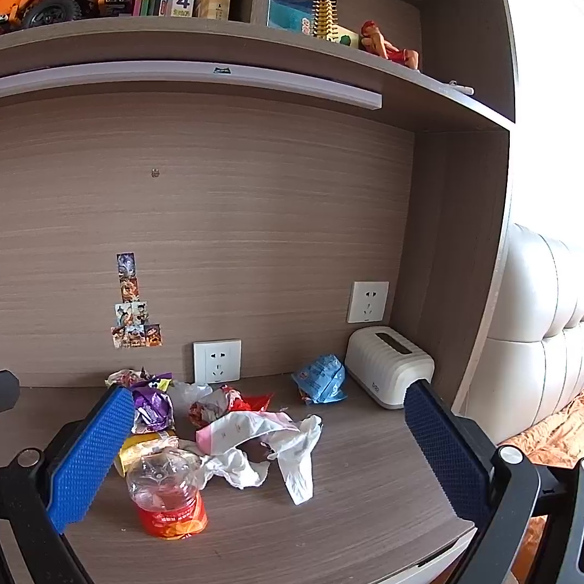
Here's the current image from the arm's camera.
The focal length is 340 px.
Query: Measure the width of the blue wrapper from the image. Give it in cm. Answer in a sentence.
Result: The width of the blue wrapper is 8.0 cm.
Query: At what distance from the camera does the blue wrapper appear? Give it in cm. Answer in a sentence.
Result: The camera is separated from the blue wrapper by 53.9 cm.
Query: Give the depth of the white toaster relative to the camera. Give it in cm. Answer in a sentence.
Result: The distance from the camera to the white toaster comes out to 54.5 cm.
